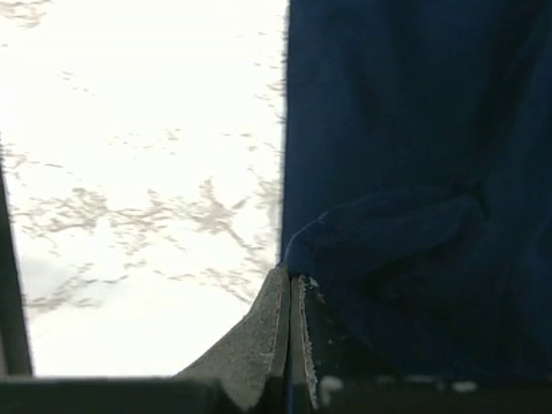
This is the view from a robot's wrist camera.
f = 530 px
If you measured straight from point (234, 250) to point (509, 194) with a ruler, what would you get? No need to be exact. Use a full sentence.
Answer:
Measured point to point, point (234, 250) and point (509, 194) are 134 mm apart.
From the camera, how far is point (176, 359)? No need to be exact. Tell me briefly.
Answer:
The distance between the lens and point (176, 359) is 325 mm.
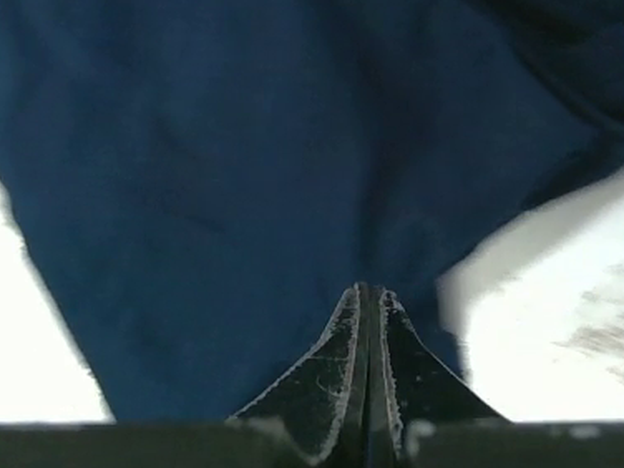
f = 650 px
If you measured straight from point (357, 327) to point (102, 136) with a ruler, what would you get? No need to be exact. Use a full sentence.
Answer:
Measured point to point, point (357, 327) and point (102, 136) are 166 mm apart.
From the camera, how far is point (204, 50)? No need to be exact. Tell me briefly.
Answer:
The distance between the lens and point (204, 50) is 232 mm.
